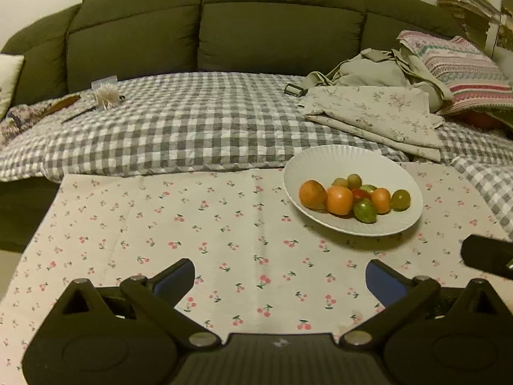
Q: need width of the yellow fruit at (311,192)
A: About 4 cm.
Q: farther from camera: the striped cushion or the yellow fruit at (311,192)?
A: The striped cushion.
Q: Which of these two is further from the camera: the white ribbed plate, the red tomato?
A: The white ribbed plate.
